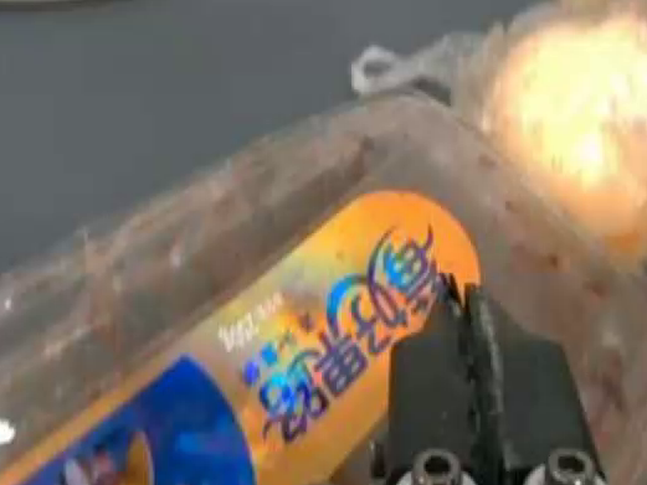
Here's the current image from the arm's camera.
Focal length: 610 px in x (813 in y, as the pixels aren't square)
(1) From the camera, how far is the surface at (512,163)?
Solution: 0.195 meters
(2) Find the depth of the surface at (50,228).
Solution: 0.192 meters
(3) Work out how far the surface at (93,165) is from the camera's viewpoint.
Solution: 0.210 meters
(4) So how far away from us is the surface at (275,106) in this picture?
Solution: 0.239 meters
(5) How much more remote from the camera is the surface at (384,13) than the surface at (580,87)?
Solution: 0.103 meters
(6) What depth would a depth sensor at the camera report for the surface at (455,63)?
Solution: 0.251 meters
